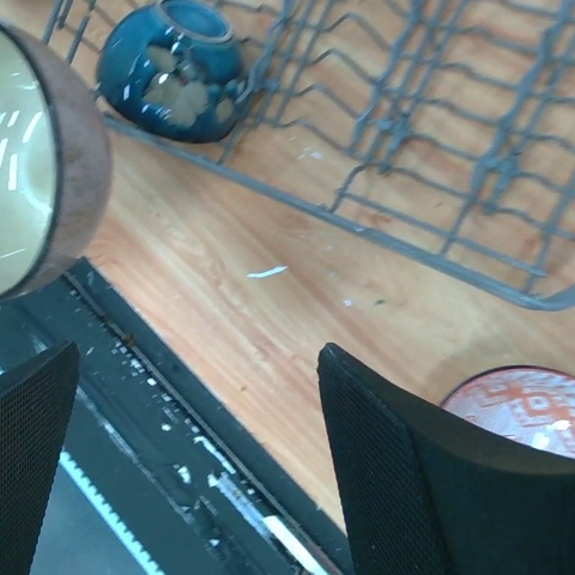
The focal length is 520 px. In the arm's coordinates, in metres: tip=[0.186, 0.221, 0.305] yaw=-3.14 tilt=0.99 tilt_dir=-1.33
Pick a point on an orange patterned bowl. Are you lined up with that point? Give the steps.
Orange patterned bowl: at (530, 404)
Spot straight below the gripper: (329, 337)
Error right in the image ≈ 0.138 m
Error up in the image ≈ -0.043 m
Image right, in the arm's axes = (cos(yaw), sin(yaw)) = (cos(-3.14), sin(-3.14)) = (-1.000, -0.002)
Image up, in the arm's axes = (-sin(yaw), cos(yaw)) = (0.002, -1.000)
Move = error right × image right + error up × image up = 0.138 × (-1.000, -0.002) + (-0.043) × (0.002, -1.000) = (-0.138, 0.043) m
Goal = tip + move = (0.186, 0.221) + (-0.138, 0.043) = (0.048, 0.264) m
Length of the move = √((-0.138)² + 0.043²) = 0.145 m
Lined up (within 0.02 m)? 0.145 ≥ 0.02, so no
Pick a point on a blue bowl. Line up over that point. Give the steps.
Blue bowl: at (170, 72)
Spot straight below the gripper: (329, 337)
Error right in the image ≈ -0.092 m
Error up in the image ≈ 0.186 m
Image right, in the arm's axes = (cos(yaw), sin(yaw)) = (cos(-3.14), sin(-3.14)) = (-1.000, -0.002)
Image up, in the arm's axes = (-sin(yaw), cos(yaw)) = (0.002, -1.000)
Move = error right × image right + error up × image up = -0.092 × (-1.000, -0.002) + 0.186 × (0.002, -1.000) = (0.092, -0.186) m
Goal = tip + move = (0.186, 0.221) + (0.092, -0.186) = (0.278, 0.035) m
Length of the move = √(0.092² + (-0.186)²) = 0.208 m
Lined up before moving (within 0.02 m)? 0.208 ≥ 0.02, so no
